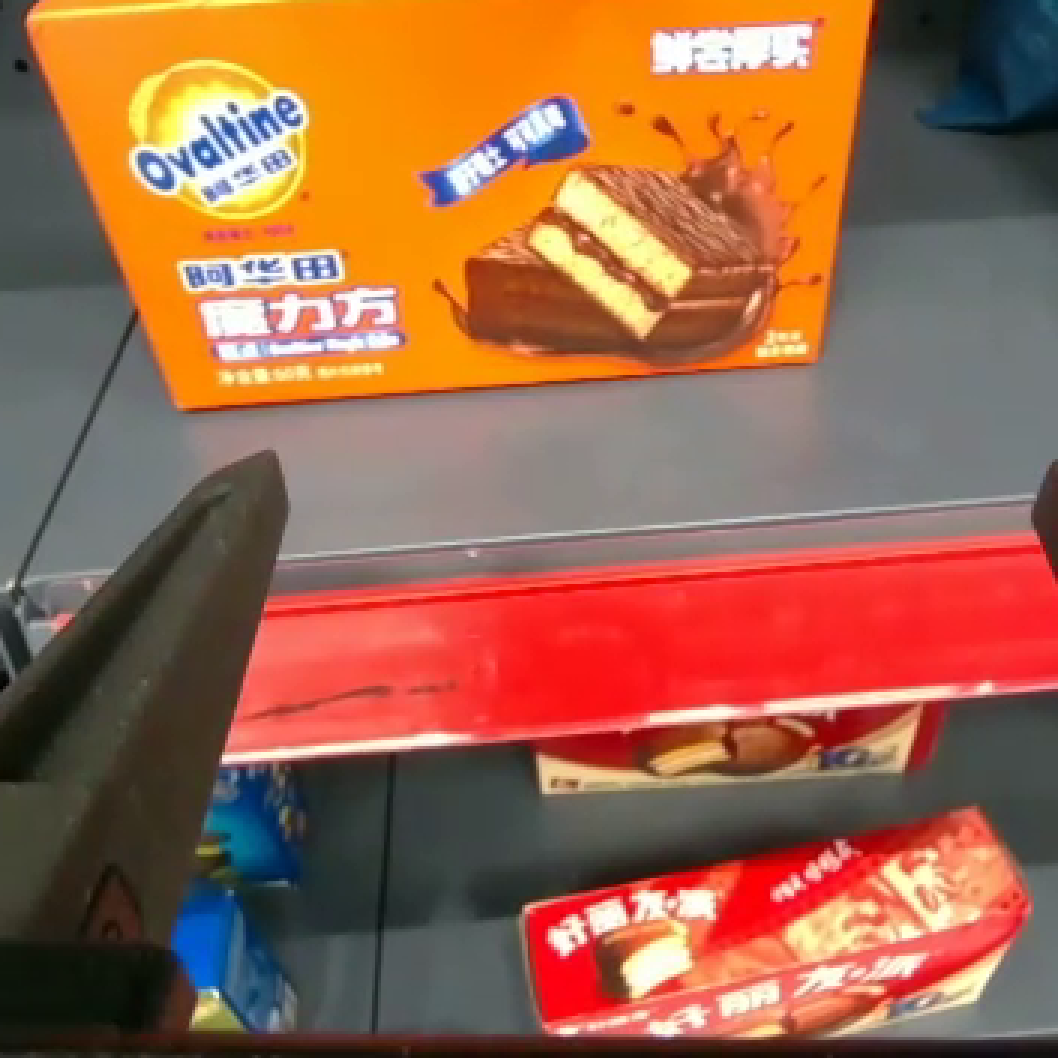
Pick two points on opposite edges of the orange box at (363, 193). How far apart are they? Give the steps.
Real span ≈ 17.0 cm
Endpoints: (94, 193), (843, 193)
Span in the image = 843 - 94 = 749 px
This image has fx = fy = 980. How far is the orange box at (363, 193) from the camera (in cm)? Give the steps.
Depth = focal length * real span / span in the image = 980 * 17.0 / 749 = 22.2 cm
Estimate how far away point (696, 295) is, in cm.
24.7
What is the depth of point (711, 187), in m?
0.228
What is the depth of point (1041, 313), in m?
0.278
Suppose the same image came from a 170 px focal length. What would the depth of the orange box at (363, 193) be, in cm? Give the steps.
Depth = focal length * real span / span in the image = 170 * 17.0 / 749 = 3.9 cm
